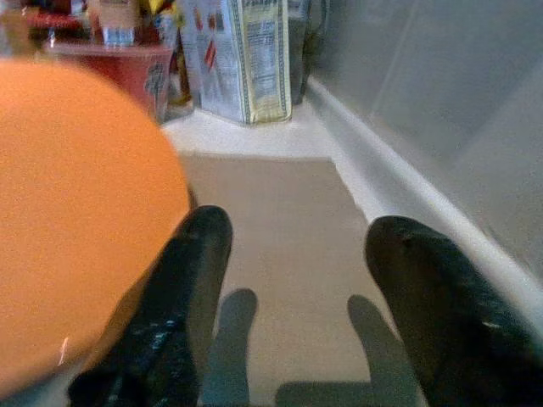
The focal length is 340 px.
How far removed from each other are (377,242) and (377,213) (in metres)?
0.14

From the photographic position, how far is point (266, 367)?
12.8cm

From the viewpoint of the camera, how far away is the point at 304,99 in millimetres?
525

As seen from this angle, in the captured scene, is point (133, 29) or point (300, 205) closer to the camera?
point (300, 205)

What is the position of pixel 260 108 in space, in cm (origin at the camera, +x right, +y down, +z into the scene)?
(-1.3, -11.3, 42.1)

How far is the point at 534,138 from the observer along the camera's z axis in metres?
0.13

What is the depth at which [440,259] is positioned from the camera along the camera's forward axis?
0.07 m

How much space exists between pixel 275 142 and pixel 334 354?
0.26m

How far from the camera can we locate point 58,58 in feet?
1.09

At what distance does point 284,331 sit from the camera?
0.461 ft

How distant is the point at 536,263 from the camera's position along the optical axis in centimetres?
12.7

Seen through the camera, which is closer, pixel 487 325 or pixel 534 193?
pixel 487 325

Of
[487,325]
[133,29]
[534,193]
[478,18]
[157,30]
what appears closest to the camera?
[487,325]

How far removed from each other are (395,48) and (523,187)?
155 millimetres

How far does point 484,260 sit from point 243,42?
0.32m

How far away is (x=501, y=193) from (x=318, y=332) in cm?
9.8

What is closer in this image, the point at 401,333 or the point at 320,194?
the point at 401,333

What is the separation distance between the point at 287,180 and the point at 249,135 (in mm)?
127

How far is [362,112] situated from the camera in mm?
319

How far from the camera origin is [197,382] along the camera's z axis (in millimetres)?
64

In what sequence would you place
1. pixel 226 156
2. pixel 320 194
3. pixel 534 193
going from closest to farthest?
1. pixel 534 193
2. pixel 320 194
3. pixel 226 156

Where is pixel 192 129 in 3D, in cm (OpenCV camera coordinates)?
(-9.0, -8.1, 39.1)

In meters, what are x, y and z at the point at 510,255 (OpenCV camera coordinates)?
(0.096, 0.022, 0.137)
